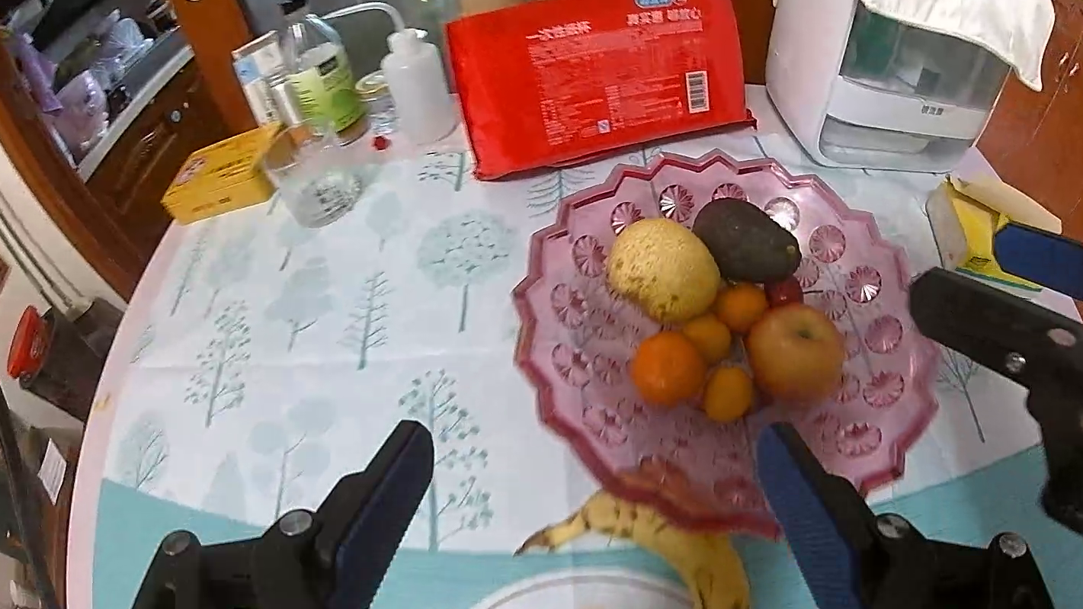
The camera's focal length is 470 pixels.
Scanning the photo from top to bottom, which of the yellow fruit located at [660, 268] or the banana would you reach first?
The yellow fruit

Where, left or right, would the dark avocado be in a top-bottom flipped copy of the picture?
Right

